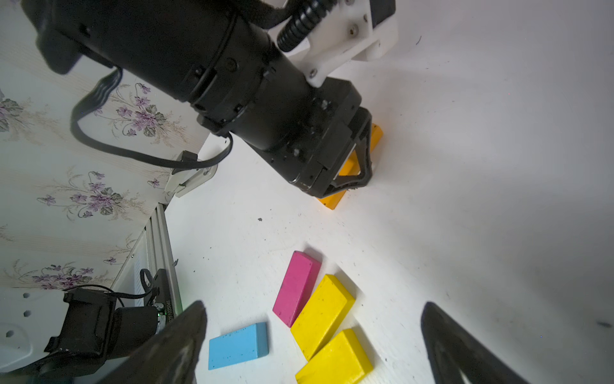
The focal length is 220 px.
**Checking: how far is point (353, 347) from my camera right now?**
162 millimeters.

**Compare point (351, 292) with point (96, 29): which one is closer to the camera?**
Point (96, 29).

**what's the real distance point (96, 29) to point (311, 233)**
202 millimeters.

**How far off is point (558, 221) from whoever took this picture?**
126 millimeters.

